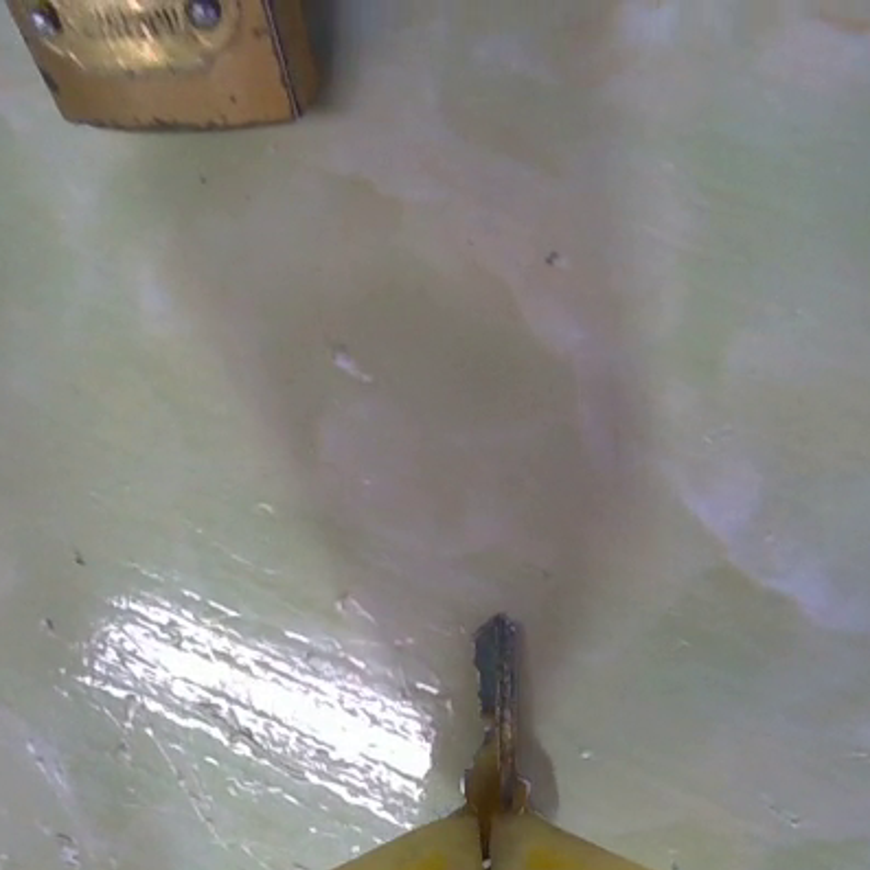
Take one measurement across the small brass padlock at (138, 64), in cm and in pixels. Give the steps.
Physical span ~ 2.9 cm
Endpoints: (38, 64), (312, 64)
Apparent span = 312 - 38 = 274 px
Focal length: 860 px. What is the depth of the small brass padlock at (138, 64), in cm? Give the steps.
Depth = focal length * physical span / apparent span = 860 * 2.9 / 274 = 9.1 cm
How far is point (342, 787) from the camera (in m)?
0.10
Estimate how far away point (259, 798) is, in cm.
10.6
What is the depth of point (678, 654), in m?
0.09
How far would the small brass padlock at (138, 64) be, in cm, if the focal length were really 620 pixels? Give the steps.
Depth = focal length * physical span / apparent span = 620 * 2.9 / 274 = 6.6 cm
